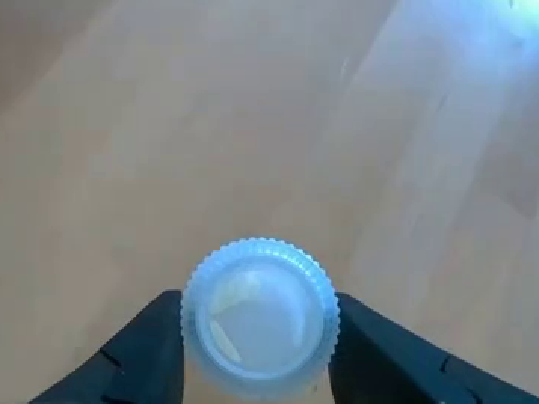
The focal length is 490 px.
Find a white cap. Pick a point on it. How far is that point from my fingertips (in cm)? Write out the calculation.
Where the fingertips would meet: pixel (258, 322), depth ≈ 11.0 cm
White cap: pixel (260, 306), depth ≈ 9.5 cm
Forward = object depth − fingertip depth = 9.5 − 11.0 = -1.5 cm
Right of the fingertips ≈ -0.1 cm
Down from the fingertips ≈ -0.5 cm
Distance = √(forward² + right² + down²) = √((-1.5)² + (-0.1)² + (-0.5)²) = 1.6 cm
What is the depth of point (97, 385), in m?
0.07
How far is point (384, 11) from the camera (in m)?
0.32
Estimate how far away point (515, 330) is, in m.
0.28
